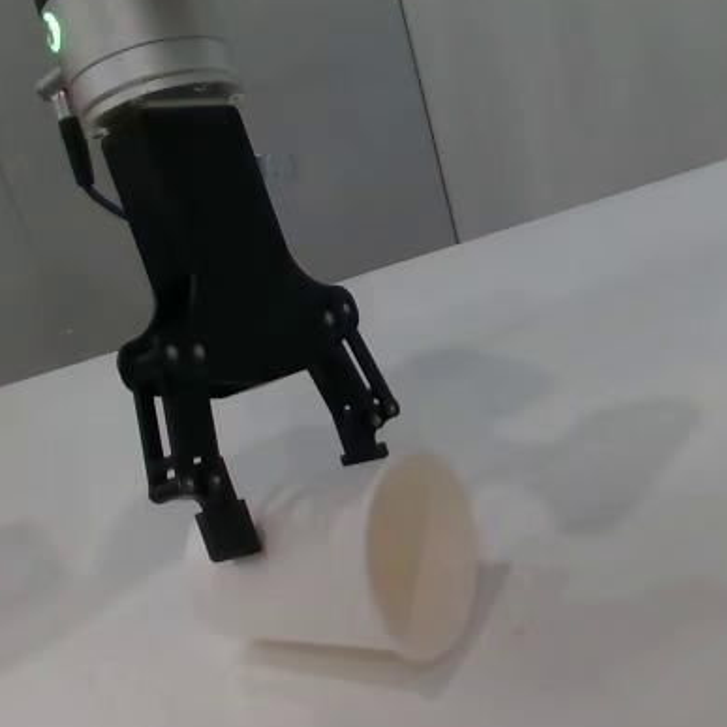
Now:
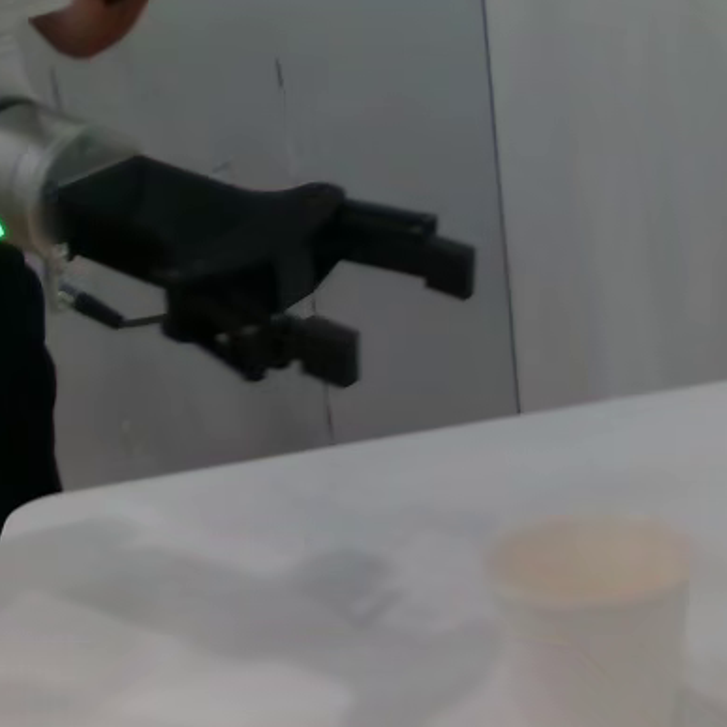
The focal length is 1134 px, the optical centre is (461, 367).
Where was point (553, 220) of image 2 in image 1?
[467, 57]
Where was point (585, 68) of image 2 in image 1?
out of view
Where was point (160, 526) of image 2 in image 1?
[95, 408]
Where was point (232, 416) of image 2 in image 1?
hidden
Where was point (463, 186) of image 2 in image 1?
[370, 35]
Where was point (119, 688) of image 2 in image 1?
[71, 563]
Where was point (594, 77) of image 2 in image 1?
out of view
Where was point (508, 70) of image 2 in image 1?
out of view
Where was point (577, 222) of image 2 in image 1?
[491, 55]
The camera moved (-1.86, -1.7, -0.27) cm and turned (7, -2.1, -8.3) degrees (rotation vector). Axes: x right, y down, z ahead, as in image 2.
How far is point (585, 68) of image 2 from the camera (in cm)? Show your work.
Same point in image 1: out of view, so can't triangulate
Depth by eye ≈ 168.0 cm
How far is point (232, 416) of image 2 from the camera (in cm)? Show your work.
Same point in image 1: hidden, so can't triangulate
Depth by eye ≈ 210.9 cm
